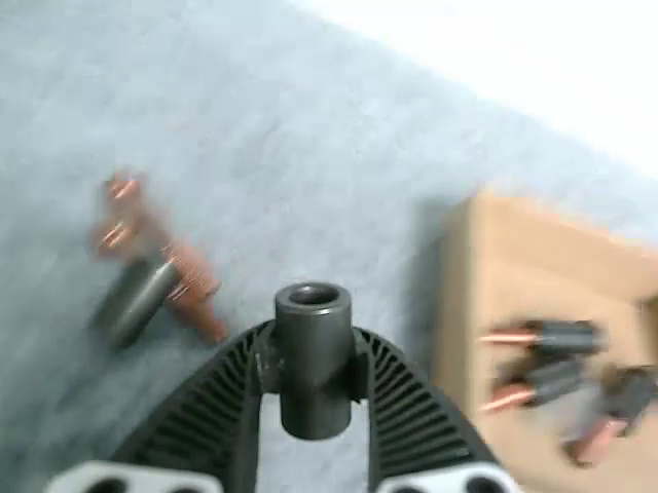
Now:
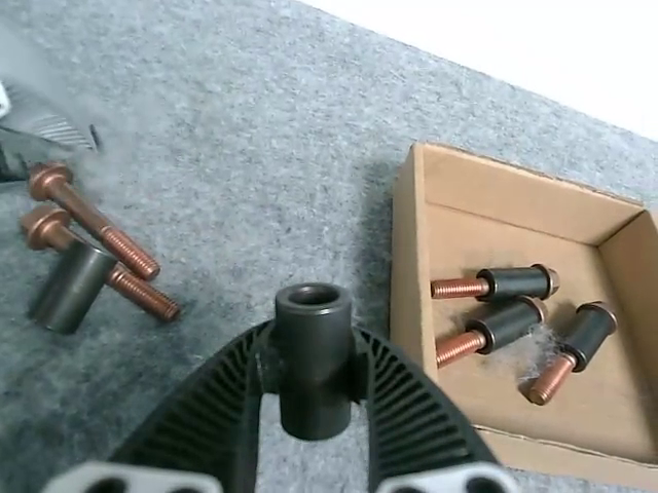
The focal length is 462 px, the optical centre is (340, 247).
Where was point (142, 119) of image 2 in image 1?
[210, 140]
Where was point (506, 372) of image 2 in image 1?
[549, 430]
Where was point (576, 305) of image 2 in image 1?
[620, 368]
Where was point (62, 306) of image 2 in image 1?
[125, 321]
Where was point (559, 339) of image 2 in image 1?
[603, 402]
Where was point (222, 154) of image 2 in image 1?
[282, 180]
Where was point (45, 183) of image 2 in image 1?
[117, 197]
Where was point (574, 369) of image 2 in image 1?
[616, 434]
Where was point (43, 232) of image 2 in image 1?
[110, 246]
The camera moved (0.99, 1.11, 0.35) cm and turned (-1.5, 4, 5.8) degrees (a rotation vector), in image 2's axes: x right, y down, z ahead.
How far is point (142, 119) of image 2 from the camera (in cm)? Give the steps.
Same point in image 1: (210, 140)
Lens distortion: small
With the camera's turn undone = (210, 140) rotated by (1.5, -4, -5.8) degrees = (162, 140)
Shift in y = 140 − 119 = 21 px
Pixels from centre = 140 − 247 = -107 px
Depth = (focal length × move down − pixels from centre × move ahead) ÷ shift = (462 × 1.11 − (-107) × 0.35) ÷ 21 = (512.82 − (-37.45)) ÷ 21 = 550.27 ÷ 21 = 26.2 cm
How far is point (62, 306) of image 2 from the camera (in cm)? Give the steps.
Same point in image 1: (125, 321)
Lens distortion: small
With the camera's turn undone = (125, 321) rotated by (1.5, -4, -5.8) degrees = (94, 335)
Shift in x = 94 − 62 = 32 px
Pixels from centre = 94 − 340 = -246 px
Depth = (focal length × move right − pixels from centre × move ahead) ÷ shift = (462 × 0.99 − (-246) × 0.35) ÷ 32 = (457.38 − (-86.1)) ÷ 32 = 543.48 ÷ 32 = 17.0 cm
